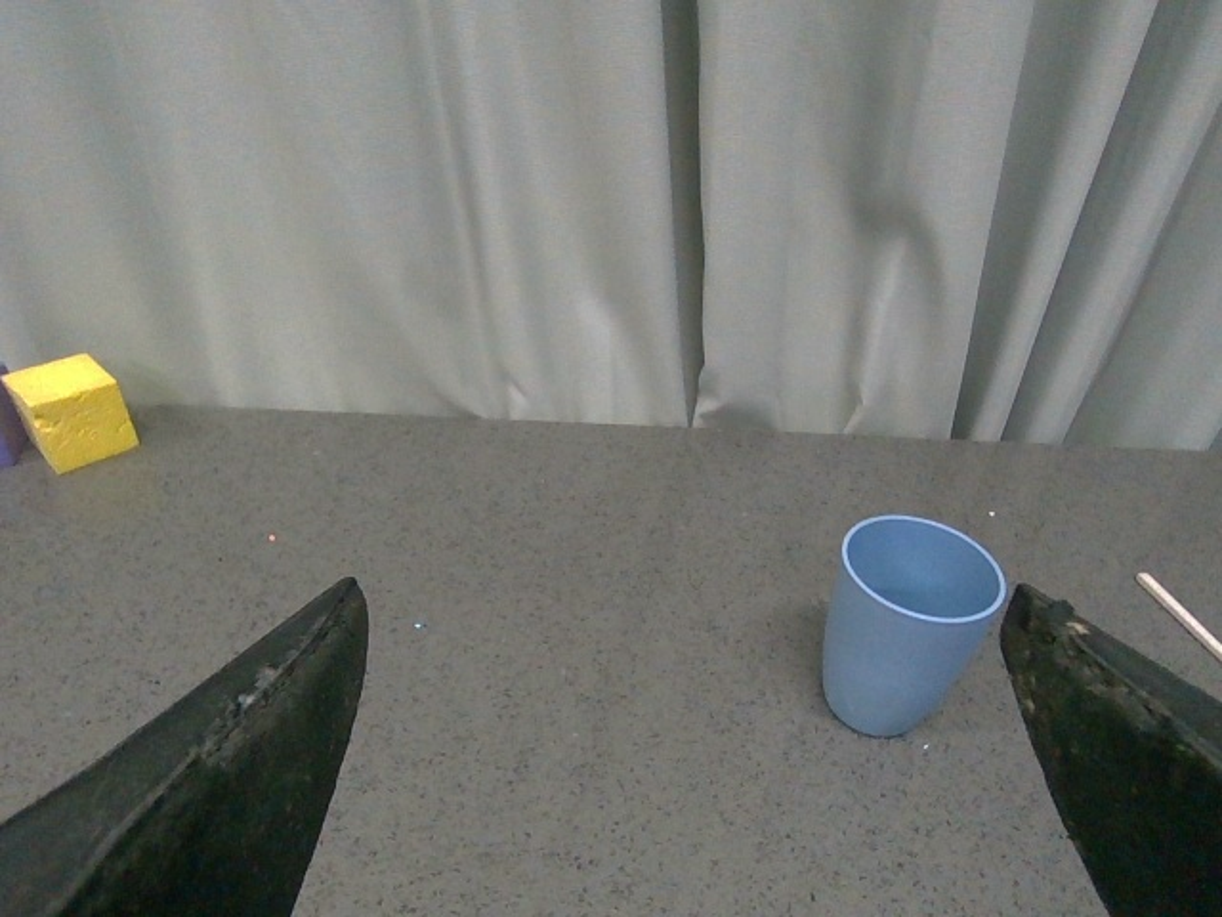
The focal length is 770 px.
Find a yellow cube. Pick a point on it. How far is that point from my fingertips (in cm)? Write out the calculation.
Where the fingertips would meet: pixel (687, 608), depth ≈ 10.2 cm
Yellow cube: pixel (71, 409), depth ≈ 55.6 cm
Ahead = object depth - fingertip depth = 55.6 - 10.2 = 45.4 cm
Right of the fingertips ≈ -40.7 cm
Down from the fingertips ≈ -6.2 cm
Total distance = √(ahead² + right² + down²) = √(45.4² + (-40.7)² + (-6.2)²) = 61.3 cm
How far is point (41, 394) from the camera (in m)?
0.547
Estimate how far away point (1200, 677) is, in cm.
42.5
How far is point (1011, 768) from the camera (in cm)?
40.2
